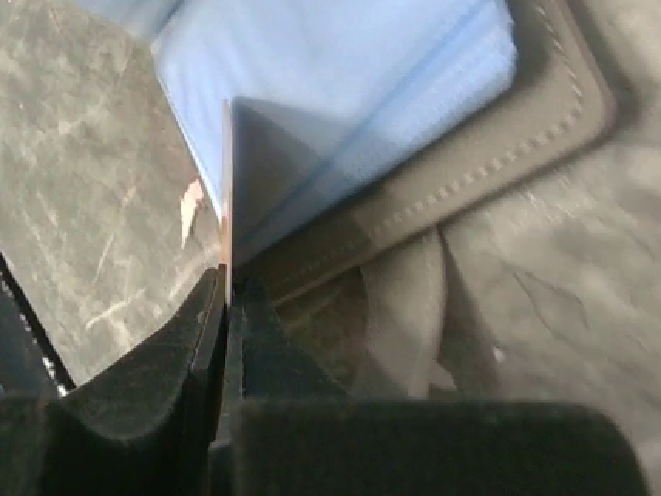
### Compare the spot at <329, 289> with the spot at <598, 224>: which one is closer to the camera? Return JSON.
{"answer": "spot at <598, 224>"}

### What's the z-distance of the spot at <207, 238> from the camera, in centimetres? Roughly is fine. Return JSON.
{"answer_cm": 19}

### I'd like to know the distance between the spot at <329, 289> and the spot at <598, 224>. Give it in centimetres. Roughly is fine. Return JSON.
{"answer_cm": 6}

